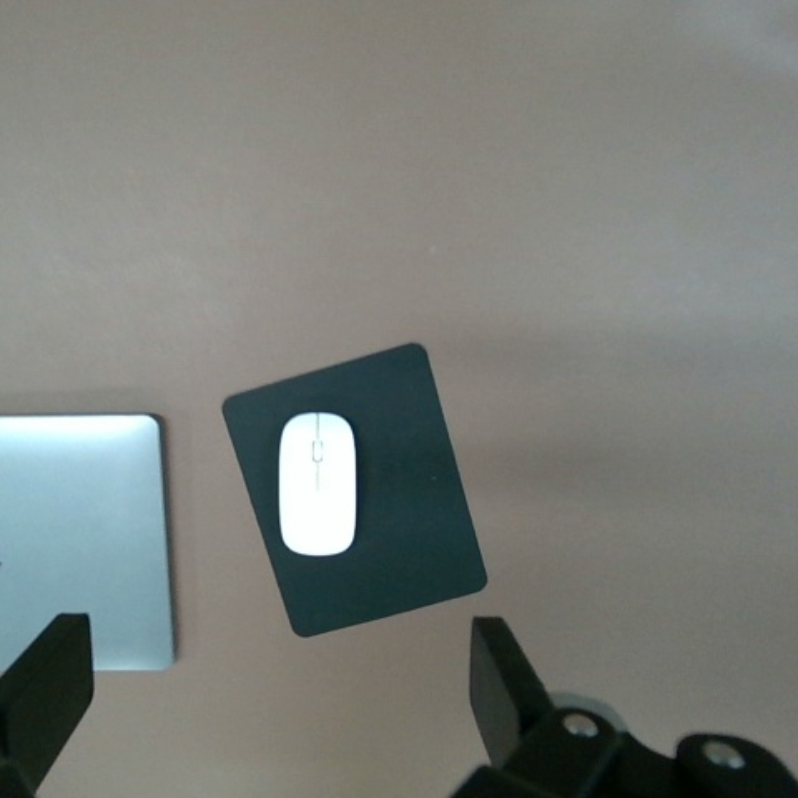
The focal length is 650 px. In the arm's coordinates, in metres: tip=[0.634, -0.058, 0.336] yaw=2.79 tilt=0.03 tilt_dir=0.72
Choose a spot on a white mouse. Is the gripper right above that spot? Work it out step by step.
White mouse: pixel (318, 444)
Spot straight below the gripper: (314, 440)
Offset right in the image ≈ 0.003 m
Offset up in the image ≈ -0.003 m
Image right, in the arm's axes = (cos(yaw), sin(yaw)) = (cos(2.79), sin(2.79)) = (-0.939, 0.344)
Image up, in the arm's axes = (-sin(yaw), cos(yaw)) = (-0.344, -0.939)
Move = offset right × image right + offset up × image up = 0.003 × (-0.939, 0.344) + (-0.003) × (-0.344, -0.939) = (-0.002, 0.004) m
Target = tip + move = (0.634, -0.058) + (-0.002, 0.004) = (0.632, -0.054) m
Distance to move = √((-0.002)² + 0.004²) = 0.004 m
Lined up (within 0.02 m)? 0.004 < 0.02, so yes
